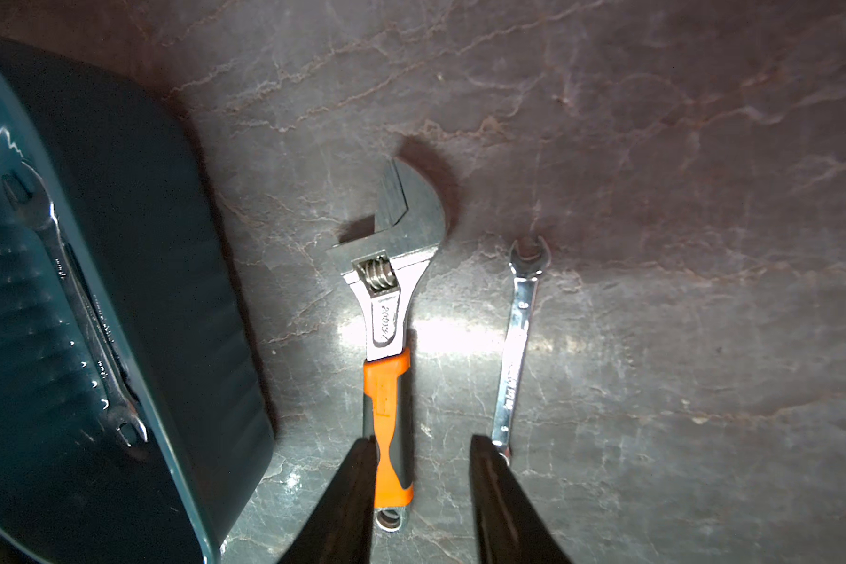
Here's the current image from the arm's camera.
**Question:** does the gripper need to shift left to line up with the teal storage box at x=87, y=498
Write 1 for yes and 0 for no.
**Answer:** 1

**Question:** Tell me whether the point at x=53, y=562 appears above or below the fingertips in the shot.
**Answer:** In the shot, the point at x=53, y=562 is below the fingertips.

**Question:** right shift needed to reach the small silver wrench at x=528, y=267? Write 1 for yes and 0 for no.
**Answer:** 1

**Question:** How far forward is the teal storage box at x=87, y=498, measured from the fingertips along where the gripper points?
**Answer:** 5.9 cm.

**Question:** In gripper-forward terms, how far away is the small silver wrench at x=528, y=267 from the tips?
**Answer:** 6.3 cm along the approach axis.

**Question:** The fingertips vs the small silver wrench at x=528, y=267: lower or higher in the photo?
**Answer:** The fingertips are lower in the photo.

